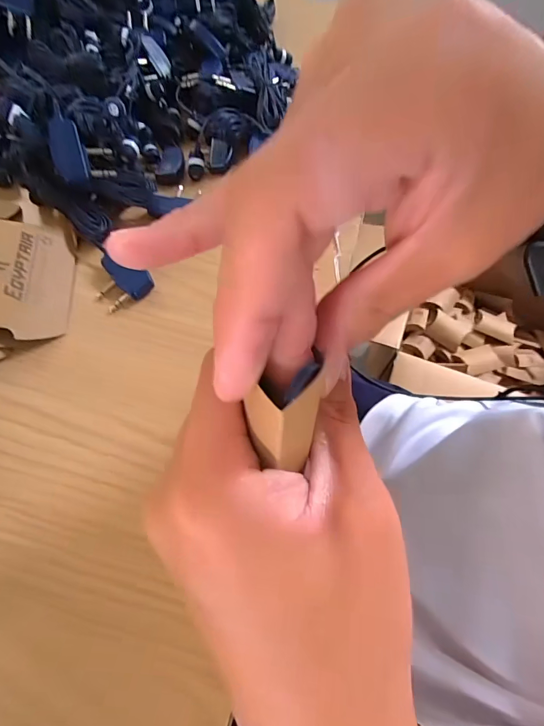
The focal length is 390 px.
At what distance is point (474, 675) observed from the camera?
24.6 cm

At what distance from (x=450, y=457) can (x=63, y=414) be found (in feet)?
0.937

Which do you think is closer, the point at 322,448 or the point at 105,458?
the point at 322,448

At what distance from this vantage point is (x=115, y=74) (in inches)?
12.30

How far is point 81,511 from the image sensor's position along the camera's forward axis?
0.171m

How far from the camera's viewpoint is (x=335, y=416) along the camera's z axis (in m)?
0.128

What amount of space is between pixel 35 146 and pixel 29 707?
0.890 feet

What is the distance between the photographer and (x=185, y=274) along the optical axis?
0.808 ft

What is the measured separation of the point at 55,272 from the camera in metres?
0.232

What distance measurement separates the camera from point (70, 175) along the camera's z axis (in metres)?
0.235

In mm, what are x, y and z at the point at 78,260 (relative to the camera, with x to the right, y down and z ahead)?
(-122, -64, 247)

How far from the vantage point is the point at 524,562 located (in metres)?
0.253

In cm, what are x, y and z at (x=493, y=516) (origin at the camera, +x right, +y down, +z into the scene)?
(15.5, 10.8, 27.6)

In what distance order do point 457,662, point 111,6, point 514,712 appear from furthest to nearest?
1. point 111,6
2. point 457,662
3. point 514,712

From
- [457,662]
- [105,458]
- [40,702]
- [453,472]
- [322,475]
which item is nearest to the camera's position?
[322,475]

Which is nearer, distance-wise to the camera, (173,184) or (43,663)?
(43,663)

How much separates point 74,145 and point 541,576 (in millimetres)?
387

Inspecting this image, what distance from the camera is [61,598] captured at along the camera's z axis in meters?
0.154

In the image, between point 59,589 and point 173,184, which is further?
point 173,184

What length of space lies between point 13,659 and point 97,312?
0.536 ft

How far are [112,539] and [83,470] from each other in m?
0.035

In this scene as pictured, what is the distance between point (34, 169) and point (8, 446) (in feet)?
0.544

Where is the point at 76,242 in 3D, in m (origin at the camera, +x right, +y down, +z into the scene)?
(-0.124, -0.076, 0.249)
